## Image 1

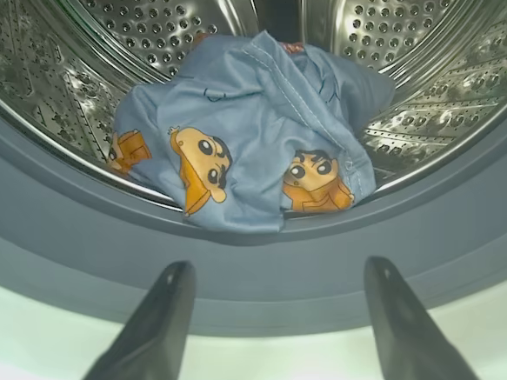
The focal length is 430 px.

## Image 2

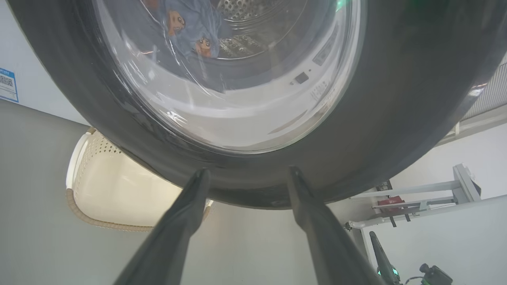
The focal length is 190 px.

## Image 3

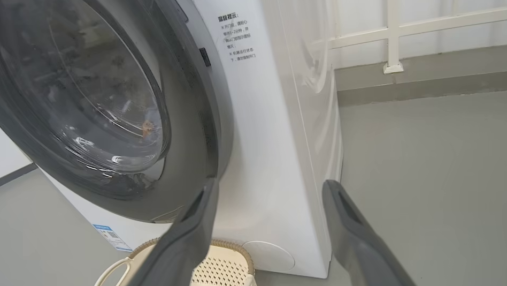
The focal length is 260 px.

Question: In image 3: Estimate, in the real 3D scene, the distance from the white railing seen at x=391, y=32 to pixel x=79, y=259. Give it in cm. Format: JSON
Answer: {"answer_cm": 119.0}

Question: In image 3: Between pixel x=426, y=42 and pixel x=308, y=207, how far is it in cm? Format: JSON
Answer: {"answer_cm": 91.9}

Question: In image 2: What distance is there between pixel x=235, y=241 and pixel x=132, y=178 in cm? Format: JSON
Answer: {"answer_cm": 36.5}

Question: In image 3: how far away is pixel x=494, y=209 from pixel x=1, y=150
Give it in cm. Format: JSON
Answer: {"answer_cm": 183.1}

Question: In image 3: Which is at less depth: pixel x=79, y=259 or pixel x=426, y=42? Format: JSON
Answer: {"answer": "pixel x=79, y=259"}

